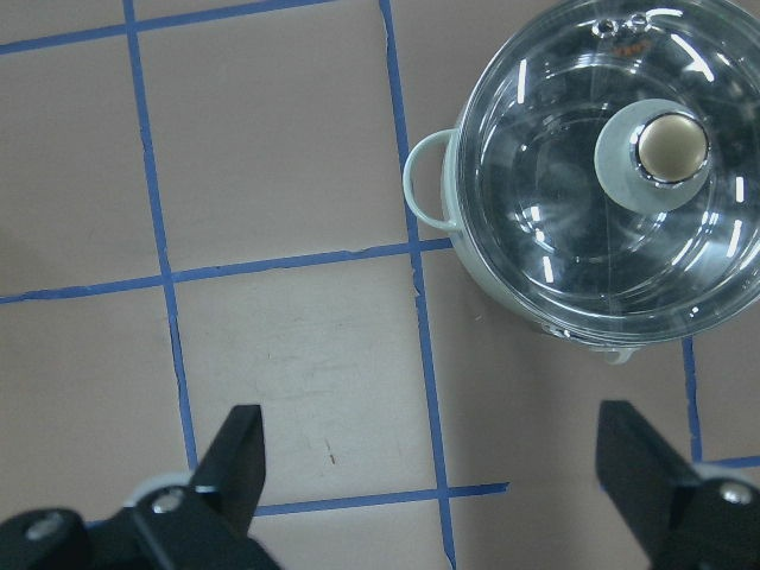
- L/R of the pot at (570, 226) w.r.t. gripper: right
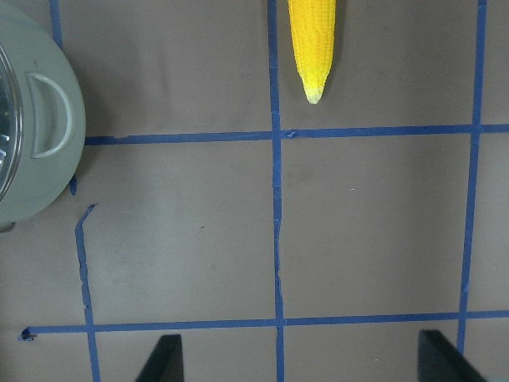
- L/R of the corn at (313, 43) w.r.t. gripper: right
